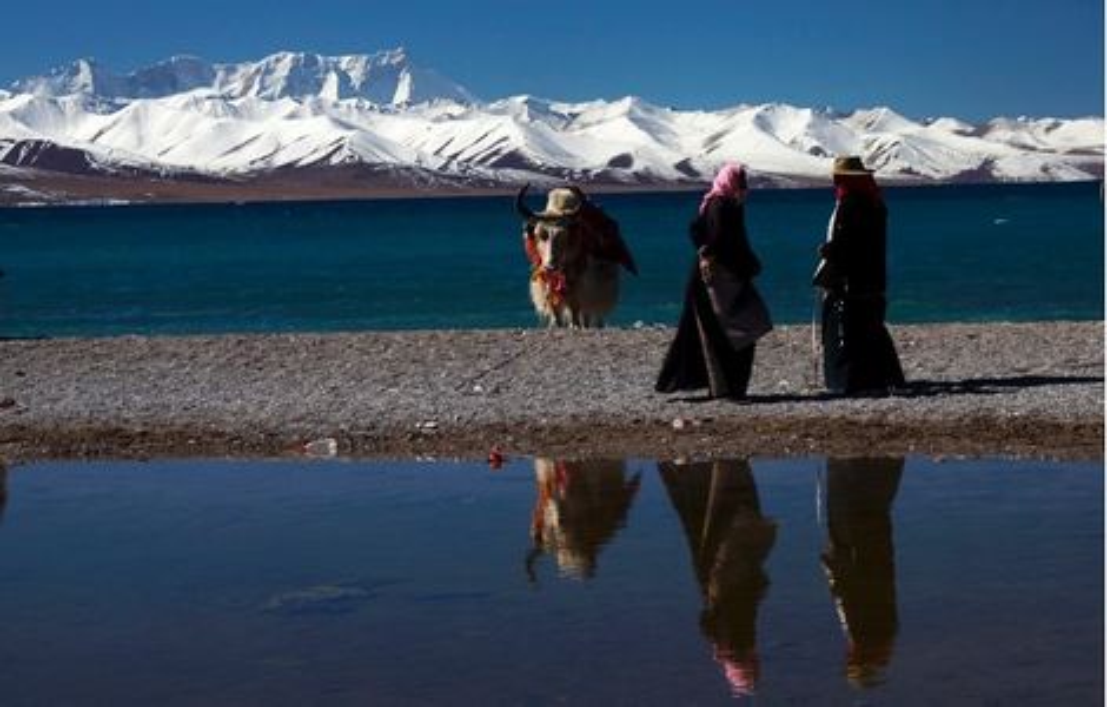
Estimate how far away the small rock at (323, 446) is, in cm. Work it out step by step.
Opposite edges: (304, 447), (338, 447)
Real size: about 14.8 cm
Size in the image = 338 - 304 = 34 px
Focal length: about 2200 px
Distance = focal length * real size / size in the image = 2200 * 14.8 / 34 = 957.6 cm
